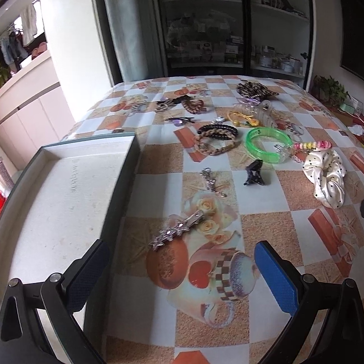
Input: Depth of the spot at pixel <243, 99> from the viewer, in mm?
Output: 371 mm
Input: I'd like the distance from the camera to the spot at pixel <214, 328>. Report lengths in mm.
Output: 105 mm
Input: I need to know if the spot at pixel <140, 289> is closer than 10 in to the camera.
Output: yes
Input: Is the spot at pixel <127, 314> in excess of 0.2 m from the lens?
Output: no
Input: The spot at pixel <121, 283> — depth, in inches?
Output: 5.5 in
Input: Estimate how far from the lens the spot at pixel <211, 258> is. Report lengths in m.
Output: 0.150 m
